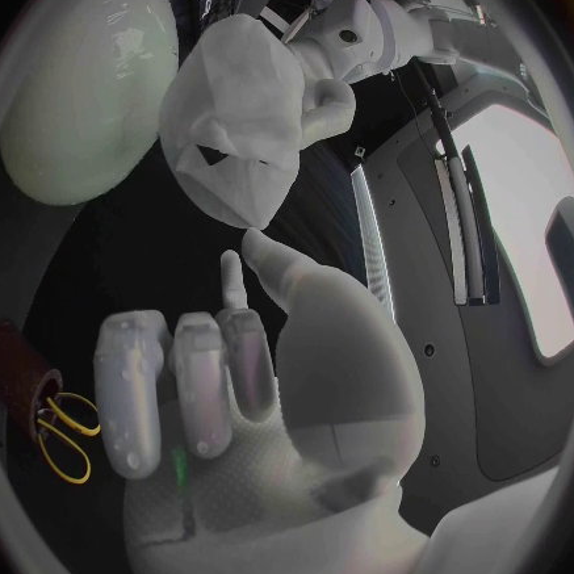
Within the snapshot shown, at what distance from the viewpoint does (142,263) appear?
44.0 cm

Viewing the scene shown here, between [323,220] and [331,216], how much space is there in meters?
0.179

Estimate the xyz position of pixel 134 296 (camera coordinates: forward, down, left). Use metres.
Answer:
(0.405, 0.017, 0.455)

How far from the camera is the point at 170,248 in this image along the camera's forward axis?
0.515 m

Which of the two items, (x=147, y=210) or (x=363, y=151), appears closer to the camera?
(x=147, y=210)

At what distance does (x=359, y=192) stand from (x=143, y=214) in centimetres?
248.9

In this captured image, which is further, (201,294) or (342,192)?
(342,192)

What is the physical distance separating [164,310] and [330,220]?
4.449ft

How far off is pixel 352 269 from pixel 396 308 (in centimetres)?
47.9

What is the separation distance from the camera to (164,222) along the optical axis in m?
0.517

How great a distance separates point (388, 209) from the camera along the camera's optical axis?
1790mm

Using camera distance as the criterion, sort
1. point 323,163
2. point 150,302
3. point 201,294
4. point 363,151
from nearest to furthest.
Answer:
point 150,302 < point 201,294 < point 323,163 < point 363,151

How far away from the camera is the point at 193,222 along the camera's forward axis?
1.962ft

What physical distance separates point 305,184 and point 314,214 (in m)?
0.224

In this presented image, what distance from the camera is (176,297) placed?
0.500 meters

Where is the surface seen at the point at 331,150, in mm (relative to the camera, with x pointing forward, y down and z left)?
(2146, -1515, -632)

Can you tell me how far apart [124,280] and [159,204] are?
10.21 inches

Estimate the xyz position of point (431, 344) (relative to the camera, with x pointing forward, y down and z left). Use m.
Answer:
(1.056, 0.335, -1.100)

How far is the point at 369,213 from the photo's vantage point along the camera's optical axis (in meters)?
1.985

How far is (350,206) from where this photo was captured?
6.481 ft

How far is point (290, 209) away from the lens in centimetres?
108.7

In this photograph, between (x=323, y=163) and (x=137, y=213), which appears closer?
(x=137, y=213)

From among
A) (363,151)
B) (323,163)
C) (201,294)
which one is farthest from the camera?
(363,151)
